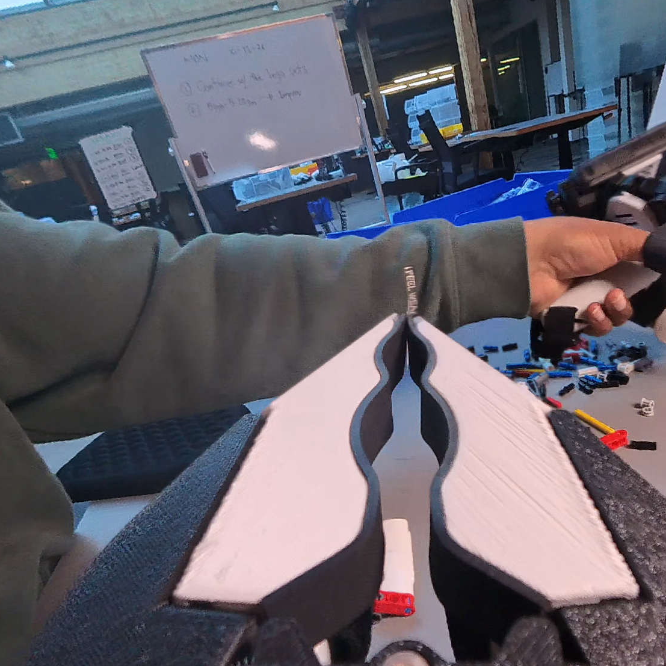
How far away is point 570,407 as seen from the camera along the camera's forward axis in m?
0.35

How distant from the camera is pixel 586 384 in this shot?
36.8 cm

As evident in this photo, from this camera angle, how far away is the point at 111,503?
0.45 meters

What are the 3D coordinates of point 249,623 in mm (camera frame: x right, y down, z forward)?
(-10, 37, 61)

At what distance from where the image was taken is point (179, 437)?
483 millimetres

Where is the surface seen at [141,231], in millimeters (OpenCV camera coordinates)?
(-139, -74, 407)

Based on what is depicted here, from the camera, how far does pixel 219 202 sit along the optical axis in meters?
3.24

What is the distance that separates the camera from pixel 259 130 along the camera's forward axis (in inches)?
101.66

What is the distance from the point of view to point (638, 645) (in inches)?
1.98

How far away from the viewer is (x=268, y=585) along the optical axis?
0.212ft

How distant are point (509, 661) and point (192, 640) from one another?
0.125 feet

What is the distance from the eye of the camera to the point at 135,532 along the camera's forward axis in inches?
2.99

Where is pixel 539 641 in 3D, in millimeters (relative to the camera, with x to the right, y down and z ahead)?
(25, 37, 52)
